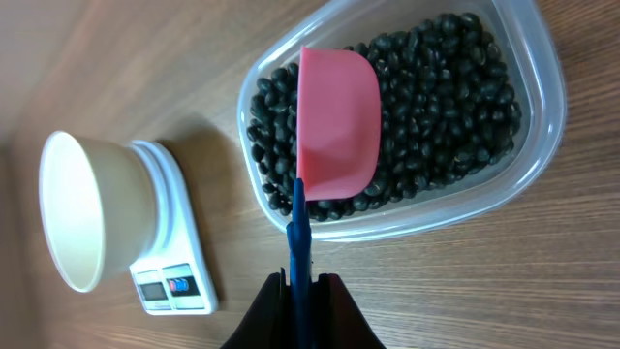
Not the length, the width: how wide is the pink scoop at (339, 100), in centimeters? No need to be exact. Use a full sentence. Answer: To grasp the pink scoop at (339, 100), the gripper must open about 4 cm.
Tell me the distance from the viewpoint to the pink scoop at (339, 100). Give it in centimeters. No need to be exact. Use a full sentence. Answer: Relative to the camera, the pink scoop at (339, 100) sits at a depth of 14 cm.
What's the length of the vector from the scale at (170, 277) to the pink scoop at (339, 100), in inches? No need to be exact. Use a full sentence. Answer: In the real scene, the scale at (170, 277) and the pink scoop at (339, 100) are separated by 13 in, point to point.
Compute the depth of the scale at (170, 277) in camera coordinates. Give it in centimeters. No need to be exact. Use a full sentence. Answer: The range from the camera to the scale at (170, 277) is 37 cm.
